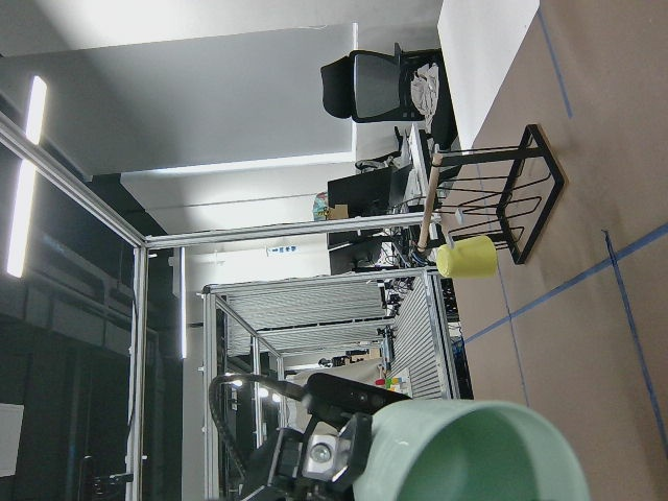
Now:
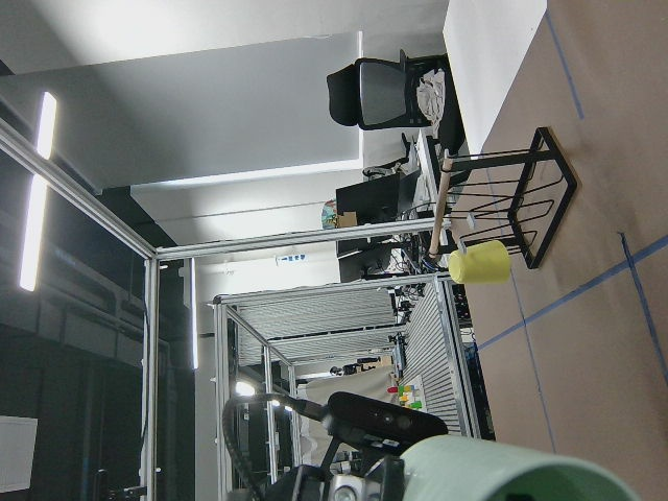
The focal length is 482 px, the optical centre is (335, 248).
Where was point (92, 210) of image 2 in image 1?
[81, 196]
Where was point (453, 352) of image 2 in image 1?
[440, 345]
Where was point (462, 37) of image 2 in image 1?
[457, 32]
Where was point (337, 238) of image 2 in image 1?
[328, 230]
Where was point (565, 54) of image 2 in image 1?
[556, 53]
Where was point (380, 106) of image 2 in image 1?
[374, 99]
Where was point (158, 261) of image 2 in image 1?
[147, 249]
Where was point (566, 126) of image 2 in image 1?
[555, 124]
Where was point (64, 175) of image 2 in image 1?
[53, 161]
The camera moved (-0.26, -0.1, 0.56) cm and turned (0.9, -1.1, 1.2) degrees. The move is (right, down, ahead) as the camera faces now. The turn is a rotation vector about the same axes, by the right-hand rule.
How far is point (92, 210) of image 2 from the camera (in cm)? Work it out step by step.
Match in image 1: (81, 196)
Lens distortion: small
Without the rotation = (81, 196) rotated by (-0.9, 1.1, -1.2) degrees = (92, 209)
Disparity in y = 209 − 210 = -1 px, too small to triangulate
Depth ≈ 115.7 cm
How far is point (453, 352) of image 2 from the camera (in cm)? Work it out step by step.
Match in image 1: (440, 345)
Lens distortion: small
Without the rotation = (440, 345) rotated by (-0.9, 1.1, -1.2) degrees = (452, 351)
Disparity in x = 452 − 453 = -1 px, too small to triangulate
Depth ≈ 188.1 cm
